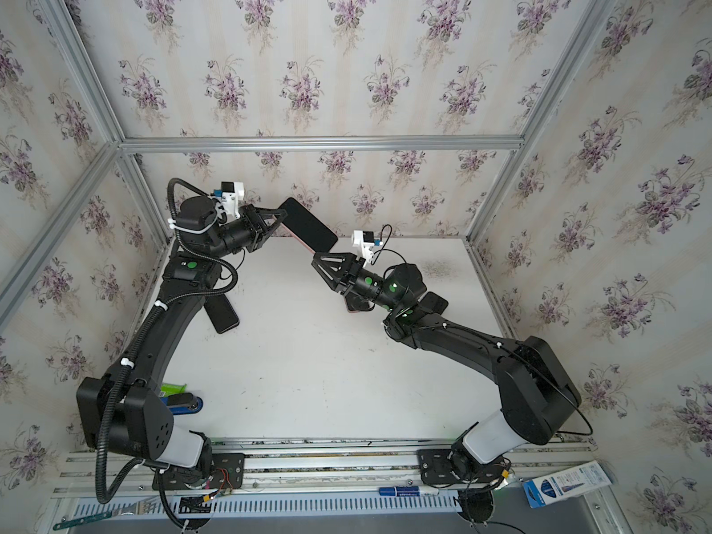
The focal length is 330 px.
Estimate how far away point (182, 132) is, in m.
1.014
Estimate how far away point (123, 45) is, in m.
0.835
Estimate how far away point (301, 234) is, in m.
0.700
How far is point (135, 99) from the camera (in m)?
0.930
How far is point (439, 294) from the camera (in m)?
1.078
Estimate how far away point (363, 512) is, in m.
0.699
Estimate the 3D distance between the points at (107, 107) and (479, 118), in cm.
105.2
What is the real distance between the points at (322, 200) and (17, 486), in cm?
106.8
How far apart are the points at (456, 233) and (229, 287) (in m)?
1.041
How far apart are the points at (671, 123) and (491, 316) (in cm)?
60.6
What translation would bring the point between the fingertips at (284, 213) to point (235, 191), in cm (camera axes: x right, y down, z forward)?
-10.0, -4.0, -3.3
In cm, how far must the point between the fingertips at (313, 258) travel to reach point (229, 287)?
22.0
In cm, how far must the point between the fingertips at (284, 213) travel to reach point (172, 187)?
23.4
